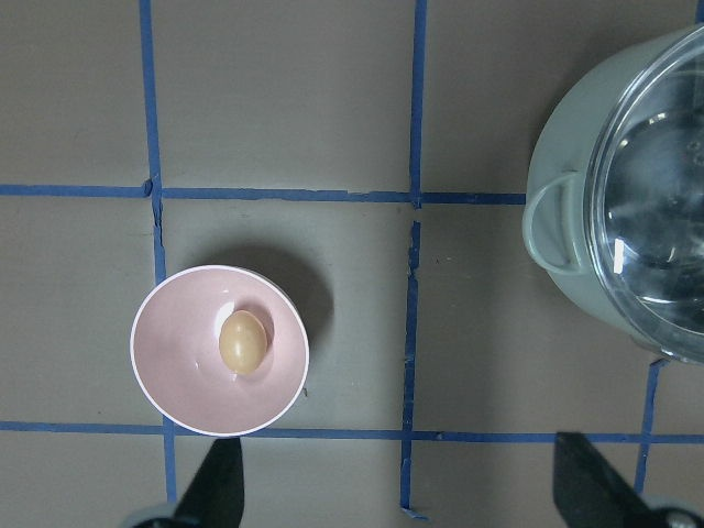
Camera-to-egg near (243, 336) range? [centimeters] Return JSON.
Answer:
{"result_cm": 45.5}
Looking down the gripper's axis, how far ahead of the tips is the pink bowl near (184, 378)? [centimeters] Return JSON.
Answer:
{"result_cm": 29.9}
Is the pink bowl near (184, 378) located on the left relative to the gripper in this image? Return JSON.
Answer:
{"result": true}
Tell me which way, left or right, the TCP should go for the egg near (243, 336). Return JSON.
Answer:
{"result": "left"}
